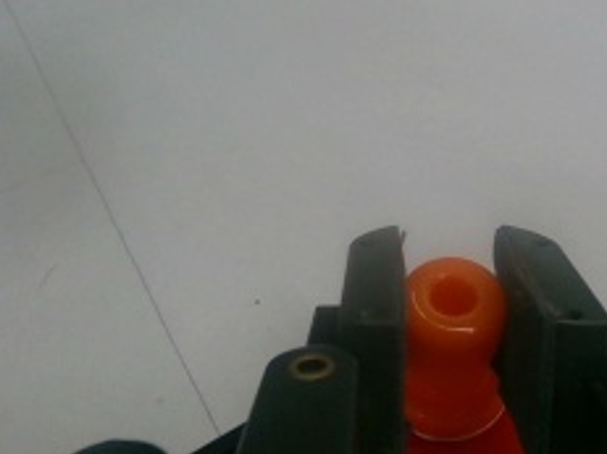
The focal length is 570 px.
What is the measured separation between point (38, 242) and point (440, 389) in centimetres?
12.9

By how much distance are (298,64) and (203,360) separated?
0.406 ft

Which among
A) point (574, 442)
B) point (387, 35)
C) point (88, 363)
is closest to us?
point (574, 442)

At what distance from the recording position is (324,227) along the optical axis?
16.4 cm

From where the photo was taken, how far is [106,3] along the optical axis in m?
0.264

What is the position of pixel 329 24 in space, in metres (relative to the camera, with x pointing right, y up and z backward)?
(0.012, 0.082, -0.235)

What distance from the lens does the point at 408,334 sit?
0.289 ft

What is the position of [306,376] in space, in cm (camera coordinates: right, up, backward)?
(0.1, -1.8, -6.8)

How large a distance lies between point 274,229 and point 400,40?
10.4 cm

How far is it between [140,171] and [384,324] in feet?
0.439

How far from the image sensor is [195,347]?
0.143m

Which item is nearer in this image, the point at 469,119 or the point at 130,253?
the point at 130,253

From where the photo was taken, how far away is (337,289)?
0.148 metres

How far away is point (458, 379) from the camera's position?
0.288 feet

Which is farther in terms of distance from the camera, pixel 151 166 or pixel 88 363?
pixel 151 166

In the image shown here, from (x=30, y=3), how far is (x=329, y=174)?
0.173m

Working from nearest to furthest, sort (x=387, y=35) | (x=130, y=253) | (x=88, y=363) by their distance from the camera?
(x=88, y=363) < (x=130, y=253) < (x=387, y=35)

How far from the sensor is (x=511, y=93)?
193 millimetres

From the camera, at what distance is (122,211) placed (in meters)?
0.178

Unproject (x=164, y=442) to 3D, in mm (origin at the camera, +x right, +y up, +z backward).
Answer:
(-29, -47, -129)

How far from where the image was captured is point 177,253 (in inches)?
6.47

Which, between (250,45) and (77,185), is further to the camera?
(250,45)
